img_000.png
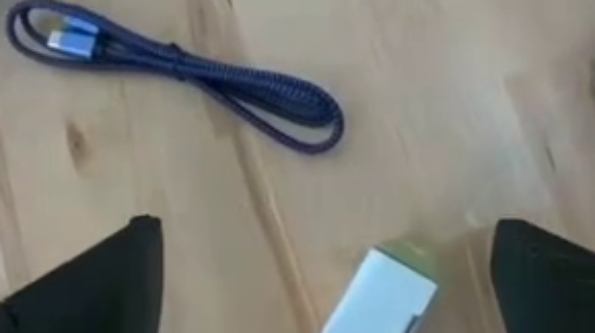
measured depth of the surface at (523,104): 24.1 centimetres
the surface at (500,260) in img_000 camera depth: 10.7 centimetres
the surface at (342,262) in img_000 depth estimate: 25.2 centimetres
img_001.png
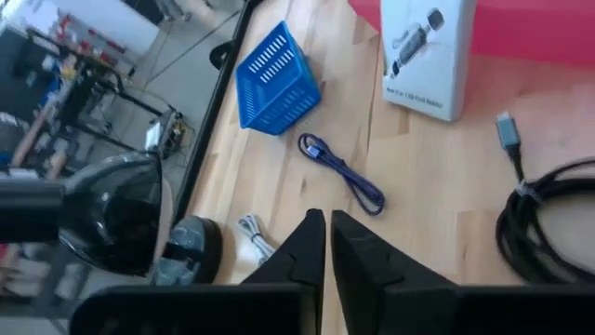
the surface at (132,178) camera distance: 28.4 centimetres
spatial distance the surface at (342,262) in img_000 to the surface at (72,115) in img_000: 13.2 centimetres
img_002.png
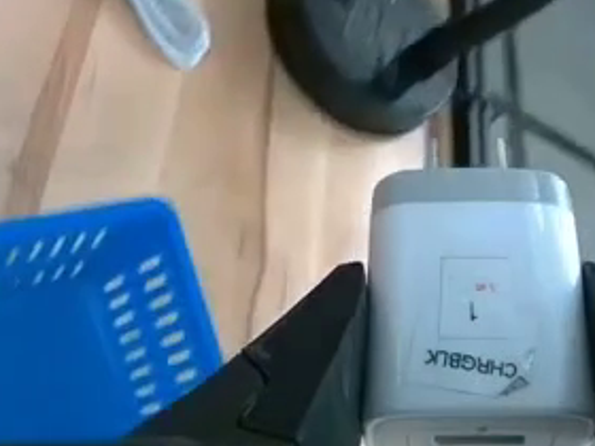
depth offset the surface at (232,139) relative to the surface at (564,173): -170.0 centimetres
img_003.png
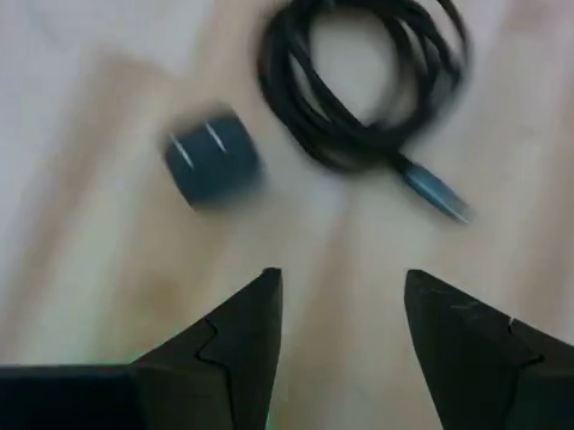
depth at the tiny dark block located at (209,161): 14.2 centimetres
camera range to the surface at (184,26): 18.4 centimetres
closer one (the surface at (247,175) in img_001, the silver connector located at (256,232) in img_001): the silver connector located at (256,232) in img_001
